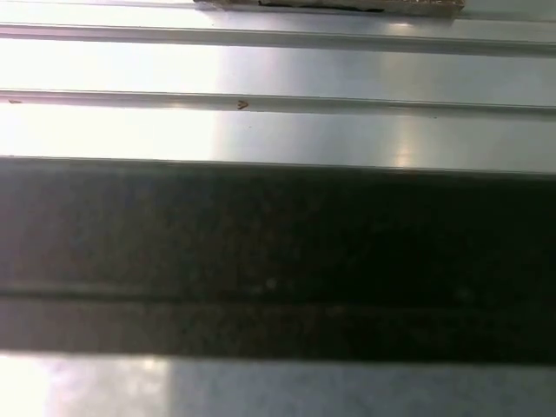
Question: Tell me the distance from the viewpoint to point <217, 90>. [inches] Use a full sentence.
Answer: Point <217, 90> is at a depth of 7.9 inches.

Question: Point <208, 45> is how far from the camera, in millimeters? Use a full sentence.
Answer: Point <208, 45> sits 203 millimeters from the camera.

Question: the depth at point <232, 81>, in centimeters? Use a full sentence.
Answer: Looking through the camera, point <232, 81> is about 20.1 centimeters away.

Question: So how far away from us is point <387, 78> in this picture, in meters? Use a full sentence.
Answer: Relative to the camera, point <387, 78> sits at a depth of 0.202 meters.

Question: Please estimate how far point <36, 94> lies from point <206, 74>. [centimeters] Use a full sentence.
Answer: The segment joining point <36, 94> and point <206, 74> has a length of 9.9 centimeters.

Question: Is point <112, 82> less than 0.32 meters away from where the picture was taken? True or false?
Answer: true

